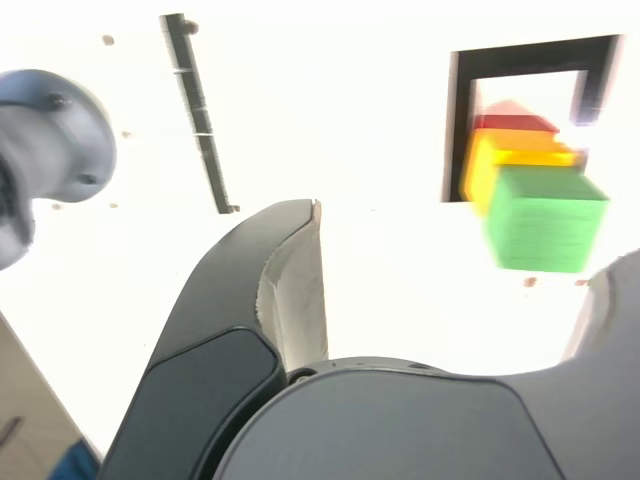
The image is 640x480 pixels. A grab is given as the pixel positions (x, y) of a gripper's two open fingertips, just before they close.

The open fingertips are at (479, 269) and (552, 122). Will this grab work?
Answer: Yes

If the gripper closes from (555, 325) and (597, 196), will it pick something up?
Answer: No

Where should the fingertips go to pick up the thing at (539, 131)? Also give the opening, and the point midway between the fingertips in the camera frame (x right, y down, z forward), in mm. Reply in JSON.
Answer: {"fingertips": [[444, 197], [615, 210]], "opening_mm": 82, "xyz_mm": [105, -18, 193]}

